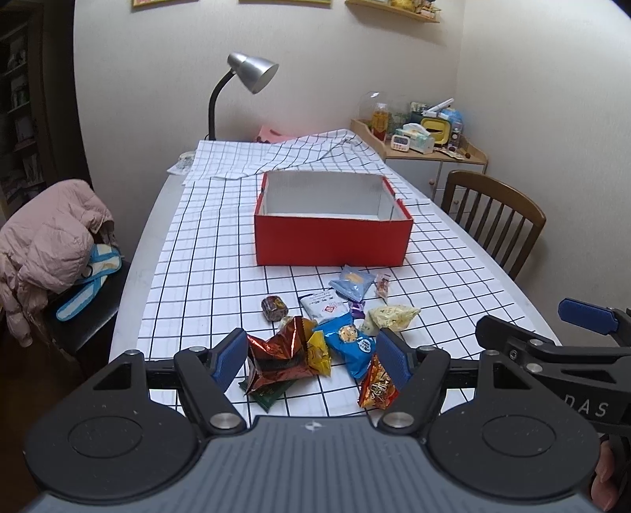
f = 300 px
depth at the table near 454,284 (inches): 21.1
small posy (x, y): Not in view
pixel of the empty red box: 333,241
